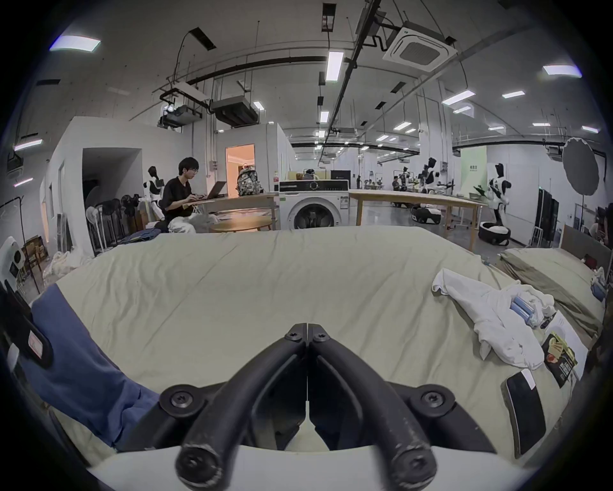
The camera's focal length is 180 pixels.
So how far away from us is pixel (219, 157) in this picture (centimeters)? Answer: 578.7
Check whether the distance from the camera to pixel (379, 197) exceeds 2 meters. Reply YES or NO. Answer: NO
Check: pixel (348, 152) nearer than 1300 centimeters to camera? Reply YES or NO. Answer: YES
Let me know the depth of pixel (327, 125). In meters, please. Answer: 7.417
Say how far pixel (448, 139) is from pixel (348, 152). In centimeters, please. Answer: 441.2
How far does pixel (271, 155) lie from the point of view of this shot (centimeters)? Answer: 582.4
